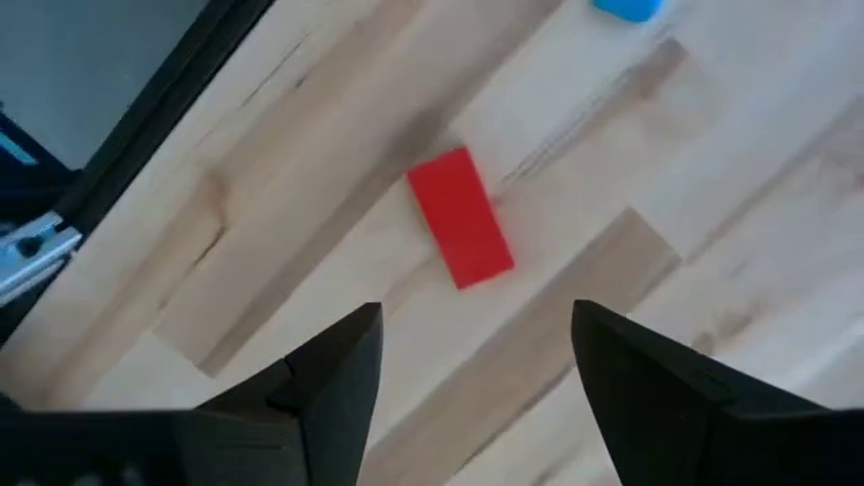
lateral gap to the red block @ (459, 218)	Left: 0.2 centimeters
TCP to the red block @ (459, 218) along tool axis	9.8 centimeters
